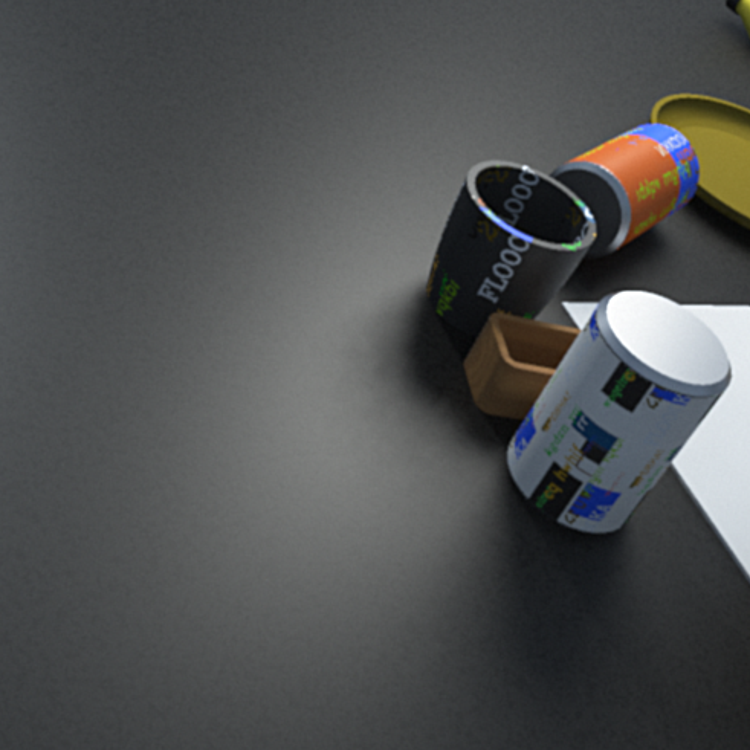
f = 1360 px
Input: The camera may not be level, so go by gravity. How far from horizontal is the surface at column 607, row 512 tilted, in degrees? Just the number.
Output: 90
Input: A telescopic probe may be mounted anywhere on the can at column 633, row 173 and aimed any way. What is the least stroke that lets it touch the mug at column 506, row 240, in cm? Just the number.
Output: 5
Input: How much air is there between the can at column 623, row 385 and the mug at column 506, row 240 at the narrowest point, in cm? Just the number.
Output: 7
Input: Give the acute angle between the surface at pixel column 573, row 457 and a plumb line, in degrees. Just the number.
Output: 0
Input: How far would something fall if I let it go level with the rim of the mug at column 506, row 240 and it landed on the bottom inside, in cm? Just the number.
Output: 8
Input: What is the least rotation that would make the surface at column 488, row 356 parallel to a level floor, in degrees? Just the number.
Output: 90
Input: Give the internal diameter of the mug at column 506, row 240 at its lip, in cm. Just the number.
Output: 7
